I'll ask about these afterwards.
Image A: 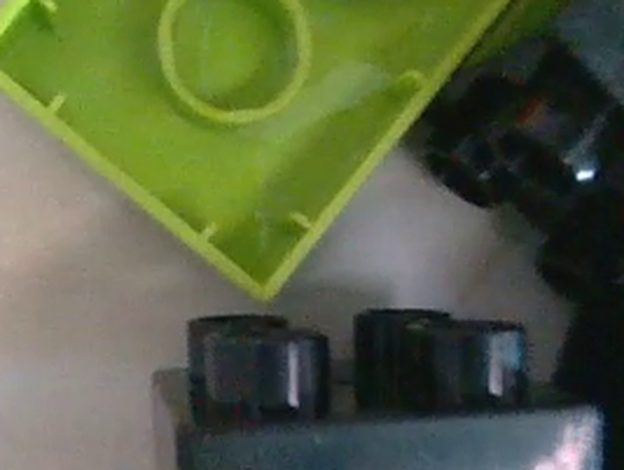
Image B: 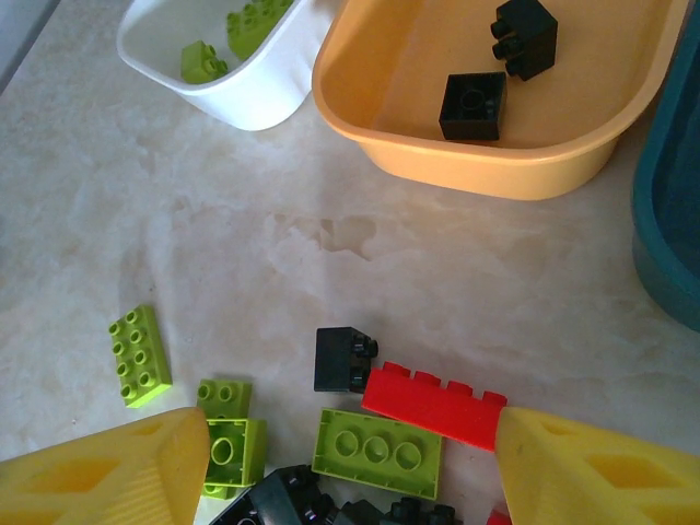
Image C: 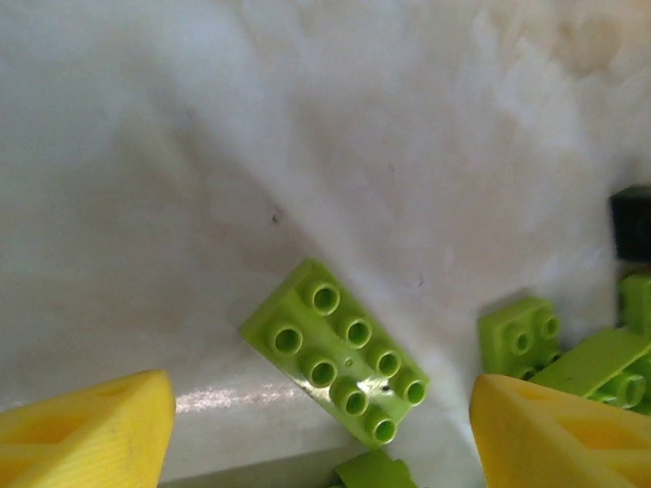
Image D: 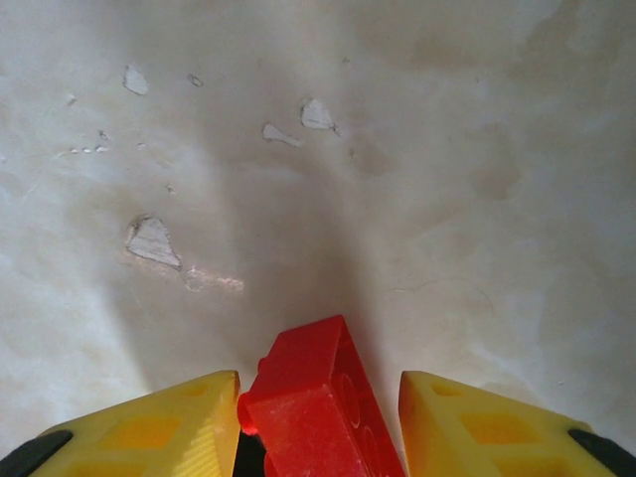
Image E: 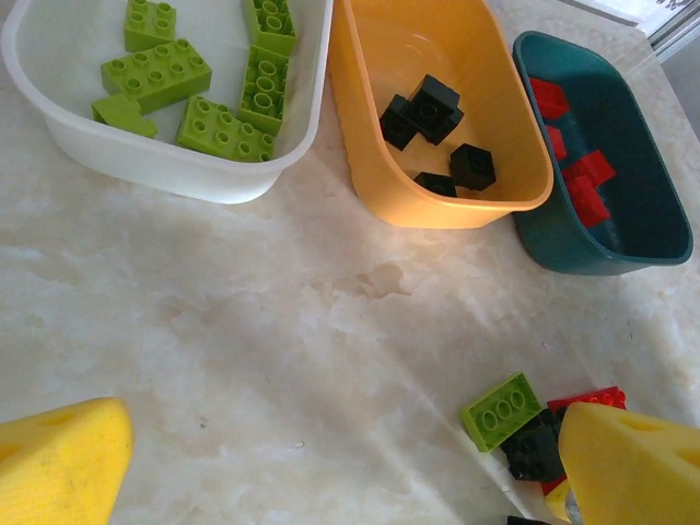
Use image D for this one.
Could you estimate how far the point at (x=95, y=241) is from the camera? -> Approximately 112mm.
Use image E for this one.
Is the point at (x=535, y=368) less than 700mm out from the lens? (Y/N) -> Y.
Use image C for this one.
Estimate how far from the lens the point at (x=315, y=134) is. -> It's roughly 125mm from the lens.
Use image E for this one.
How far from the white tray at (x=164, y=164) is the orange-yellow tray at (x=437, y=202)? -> roughly 168mm
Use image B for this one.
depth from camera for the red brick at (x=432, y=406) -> Around 188mm.
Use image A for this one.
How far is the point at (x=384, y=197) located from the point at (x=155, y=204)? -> About 28mm apart.
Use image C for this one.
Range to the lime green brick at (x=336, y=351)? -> Somewhere near 123mm.
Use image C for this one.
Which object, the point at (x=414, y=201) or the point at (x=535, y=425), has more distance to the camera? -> The farther one is the point at (x=414, y=201).
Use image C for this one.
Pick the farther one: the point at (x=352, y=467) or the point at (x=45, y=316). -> The point at (x=352, y=467) is deeper.
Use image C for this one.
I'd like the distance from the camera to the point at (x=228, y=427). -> Roughly 123mm from the viewpoint.
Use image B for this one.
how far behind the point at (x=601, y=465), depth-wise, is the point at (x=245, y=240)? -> Around 229mm, I think.
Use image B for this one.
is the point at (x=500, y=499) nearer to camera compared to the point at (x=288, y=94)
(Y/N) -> Y.
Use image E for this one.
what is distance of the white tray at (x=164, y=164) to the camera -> About 234mm from the camera.
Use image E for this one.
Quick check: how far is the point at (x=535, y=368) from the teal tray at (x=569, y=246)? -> That's roughly 103mm.
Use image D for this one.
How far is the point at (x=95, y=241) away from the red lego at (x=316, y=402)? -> ~79mm
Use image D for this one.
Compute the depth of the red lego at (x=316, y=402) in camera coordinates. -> Maybe 76mm.
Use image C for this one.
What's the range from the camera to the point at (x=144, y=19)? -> About 103mm from the camera.
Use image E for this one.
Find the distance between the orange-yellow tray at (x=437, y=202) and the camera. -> Looks like 283mm.
